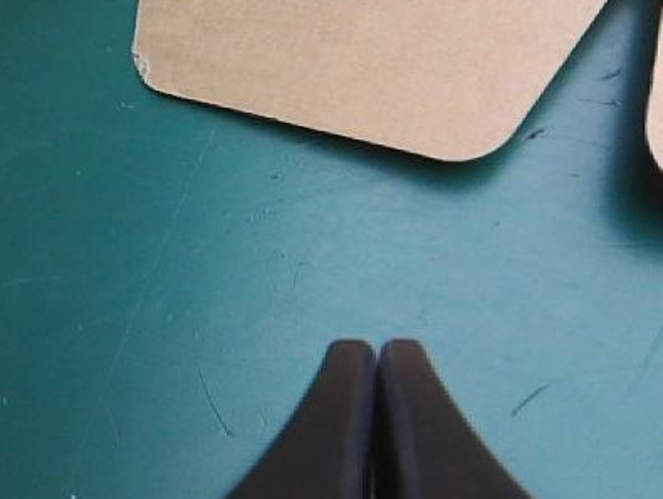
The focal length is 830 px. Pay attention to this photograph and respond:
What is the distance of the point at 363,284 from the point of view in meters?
0.234

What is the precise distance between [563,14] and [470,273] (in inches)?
3.32

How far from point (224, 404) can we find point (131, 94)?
101 mm

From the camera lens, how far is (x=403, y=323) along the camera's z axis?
23.0 cm

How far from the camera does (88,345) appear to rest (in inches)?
9.18

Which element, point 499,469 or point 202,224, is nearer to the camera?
point 499,469

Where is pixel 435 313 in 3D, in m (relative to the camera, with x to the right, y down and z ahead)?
(0.029, 0.018, 0.231)

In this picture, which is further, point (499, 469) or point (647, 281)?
point (647, 281)

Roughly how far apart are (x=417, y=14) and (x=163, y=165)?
3.56 inches

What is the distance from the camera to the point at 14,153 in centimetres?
25.4

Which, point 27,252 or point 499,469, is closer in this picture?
point 499,469

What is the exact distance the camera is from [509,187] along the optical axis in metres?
0.242

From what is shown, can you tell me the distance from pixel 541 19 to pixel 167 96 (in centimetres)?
11.8

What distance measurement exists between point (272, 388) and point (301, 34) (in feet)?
0.359

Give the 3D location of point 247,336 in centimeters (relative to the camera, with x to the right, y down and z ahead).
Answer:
(-2.3, 2.4, 23.1)

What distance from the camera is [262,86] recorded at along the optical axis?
0.838 ft

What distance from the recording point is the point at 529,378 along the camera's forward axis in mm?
223

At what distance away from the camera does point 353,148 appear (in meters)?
0.249

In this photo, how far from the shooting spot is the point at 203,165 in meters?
0.250

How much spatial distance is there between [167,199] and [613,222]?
0.130 metres

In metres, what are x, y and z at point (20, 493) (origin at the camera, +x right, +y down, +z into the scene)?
(-0.078, 0.061, 0.221)
